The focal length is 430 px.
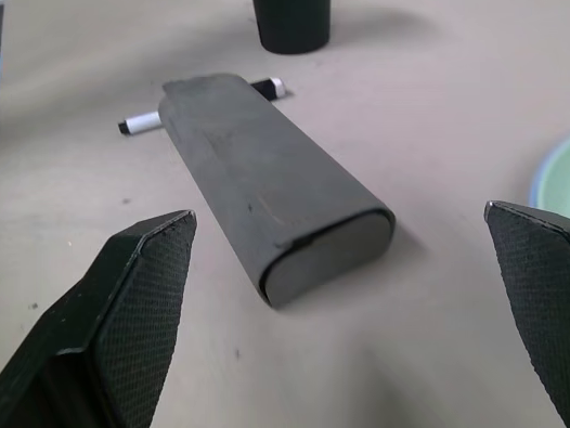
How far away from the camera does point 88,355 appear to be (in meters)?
0.058

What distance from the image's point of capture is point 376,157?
239 mm

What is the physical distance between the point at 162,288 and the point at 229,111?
0.163m

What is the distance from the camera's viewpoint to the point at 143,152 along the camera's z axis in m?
0.263

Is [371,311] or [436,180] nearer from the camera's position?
[371,311]

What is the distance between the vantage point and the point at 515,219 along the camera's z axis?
88 mm

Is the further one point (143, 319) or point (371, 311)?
point (371, 311)

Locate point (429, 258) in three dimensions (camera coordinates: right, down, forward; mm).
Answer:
(62, 19, 181)

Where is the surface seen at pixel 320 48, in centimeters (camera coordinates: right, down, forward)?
(3.1, -14.4, 36.2)

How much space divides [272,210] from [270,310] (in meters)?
0.040

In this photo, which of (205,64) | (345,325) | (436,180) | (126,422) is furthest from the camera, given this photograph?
(205,64)

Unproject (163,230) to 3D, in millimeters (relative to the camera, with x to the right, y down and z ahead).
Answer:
(-23, 3, 83)

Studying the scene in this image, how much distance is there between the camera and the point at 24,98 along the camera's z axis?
0.338 metres

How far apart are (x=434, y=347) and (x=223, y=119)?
0.147 meters

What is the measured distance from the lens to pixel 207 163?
202 mm

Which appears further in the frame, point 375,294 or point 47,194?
point 47,194

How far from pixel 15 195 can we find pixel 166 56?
7.41 inches

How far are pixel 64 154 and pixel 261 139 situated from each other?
0.469ft

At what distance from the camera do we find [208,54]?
1.209ft

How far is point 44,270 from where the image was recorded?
0.654ft

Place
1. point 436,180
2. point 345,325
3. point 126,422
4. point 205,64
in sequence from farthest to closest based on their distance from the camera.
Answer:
point 205,64
point 436,180
point 345,325
point 126,422

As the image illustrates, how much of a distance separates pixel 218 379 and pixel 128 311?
0.310ft

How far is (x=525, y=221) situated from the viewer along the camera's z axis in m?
0.084
